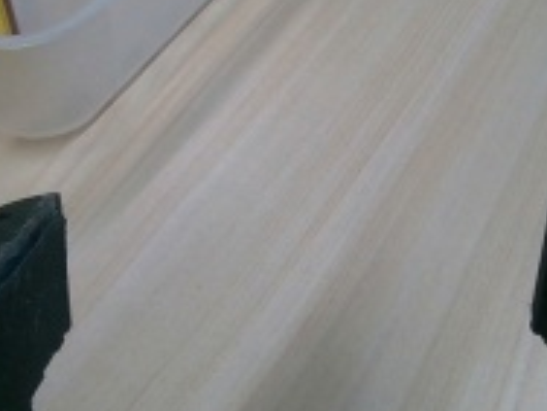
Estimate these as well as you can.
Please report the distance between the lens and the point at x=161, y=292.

17.3cm

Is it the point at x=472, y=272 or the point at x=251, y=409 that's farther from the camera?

the point at x=472, y=272

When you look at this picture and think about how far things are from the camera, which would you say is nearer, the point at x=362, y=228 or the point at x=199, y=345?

the point at x=199, y=345

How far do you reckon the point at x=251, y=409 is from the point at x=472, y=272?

7.6cm

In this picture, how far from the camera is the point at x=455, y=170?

20.7cm

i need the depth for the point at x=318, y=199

19.6cm

